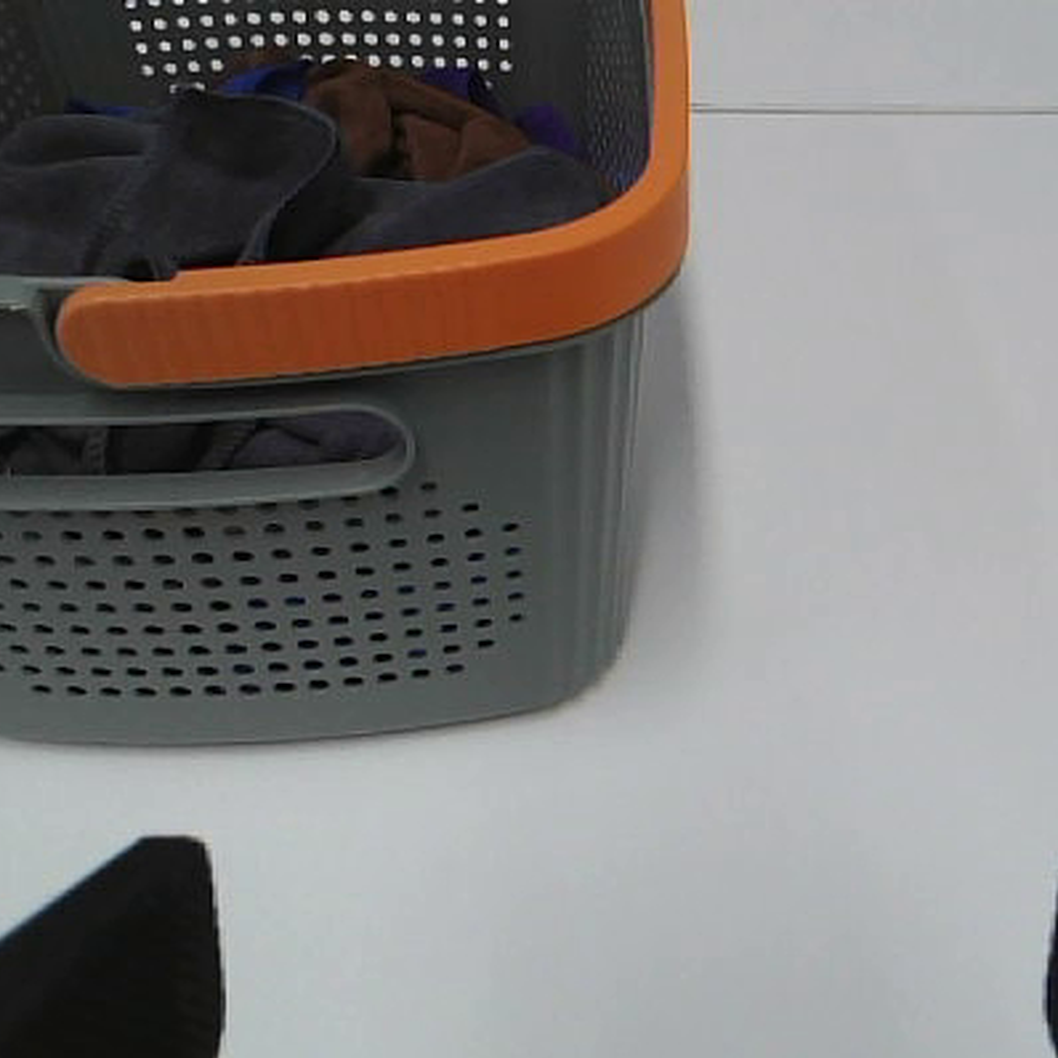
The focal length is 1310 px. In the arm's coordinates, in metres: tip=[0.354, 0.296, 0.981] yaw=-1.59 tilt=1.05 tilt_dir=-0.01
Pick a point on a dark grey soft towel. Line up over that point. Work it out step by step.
Dark grey soft towel: pixel (190, 174)
Spot straight below the gripper: below the picture
Offset right in the picture: about -0.152 m
Offset up in the picture: about 0.346 m
Picture right, in the arm's axes = (cos(yaw), sin(yaw)) = (cos(-1.59), sin(-1.59)) = (-0.019, -1.000)
Picture up, in the arm's axes = (-sin(yaw), cos(yaw)) = (1.000, -0.019)
Move = offset right * picture right + offset up * picture up = -0.152 * (-0.019, -1.000) + 0.346 * (1.000, -0.019) = (0.349, 0.145) m
New position = tip + move = (0.354, 0.296) + (0.349, 0.145) = (0.703, 0.441) m
Distance to move = sqrt(0.349^2 + 0.145^2) = 0.378 m
Already lined up (within 0.02 m)? 0.378 >= 0.02, so no
